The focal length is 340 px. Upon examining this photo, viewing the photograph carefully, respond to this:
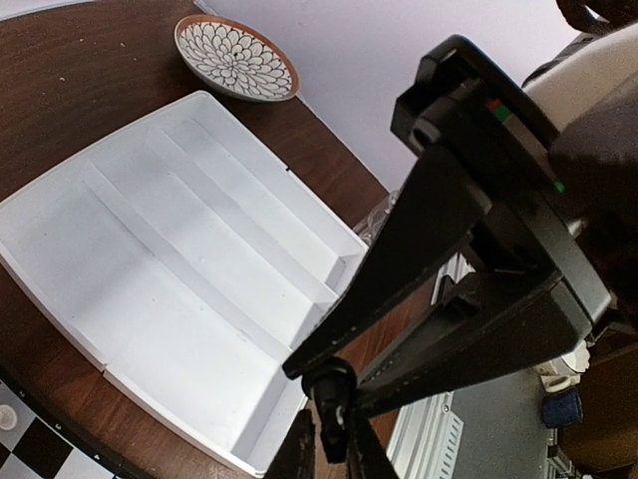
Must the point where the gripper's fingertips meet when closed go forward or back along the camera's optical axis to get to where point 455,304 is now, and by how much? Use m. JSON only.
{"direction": "forward", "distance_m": 0.018}

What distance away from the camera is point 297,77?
481mm

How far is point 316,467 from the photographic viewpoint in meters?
0.261

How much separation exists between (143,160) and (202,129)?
89mm

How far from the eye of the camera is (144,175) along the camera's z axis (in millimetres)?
279

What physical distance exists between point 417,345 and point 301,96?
0.563 m

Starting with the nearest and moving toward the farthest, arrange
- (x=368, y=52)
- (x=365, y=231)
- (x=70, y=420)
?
(x=70, y=420), (x=365, y=231), (x=368, y=52)

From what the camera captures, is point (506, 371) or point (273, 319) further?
point (273, 319)

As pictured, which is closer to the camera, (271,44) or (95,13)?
(95,13)

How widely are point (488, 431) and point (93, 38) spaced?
2.636 feet

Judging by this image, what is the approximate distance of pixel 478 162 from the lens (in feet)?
0.231

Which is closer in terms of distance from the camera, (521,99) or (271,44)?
(521,99)

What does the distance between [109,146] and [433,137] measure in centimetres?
30.8

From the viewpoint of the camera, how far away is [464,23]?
15.67 inches

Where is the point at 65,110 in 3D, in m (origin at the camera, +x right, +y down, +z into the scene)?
(-0.266, -0.142, 0.247)

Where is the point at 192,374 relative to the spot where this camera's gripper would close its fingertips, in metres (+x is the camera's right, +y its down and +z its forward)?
(-0.106, 0.043, 0.141)

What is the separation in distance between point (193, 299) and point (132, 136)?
6.97 inches

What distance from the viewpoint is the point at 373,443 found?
72mm

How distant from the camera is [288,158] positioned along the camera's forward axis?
0.433 meters

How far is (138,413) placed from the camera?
196 millimetres

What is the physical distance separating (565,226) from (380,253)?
0.157 ft

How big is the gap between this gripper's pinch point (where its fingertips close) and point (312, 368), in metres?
0.019

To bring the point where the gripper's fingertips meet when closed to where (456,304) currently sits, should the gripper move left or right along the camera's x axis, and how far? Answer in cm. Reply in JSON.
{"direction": "right", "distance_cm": 4.3}

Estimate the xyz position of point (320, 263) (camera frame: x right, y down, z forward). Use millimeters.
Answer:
(-8, 15, 371)

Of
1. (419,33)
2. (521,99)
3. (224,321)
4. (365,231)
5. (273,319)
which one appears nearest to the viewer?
(521,99)

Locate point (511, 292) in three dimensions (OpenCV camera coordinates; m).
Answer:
(0.049, 0.011, 0.079)

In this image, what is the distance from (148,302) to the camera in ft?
0.776
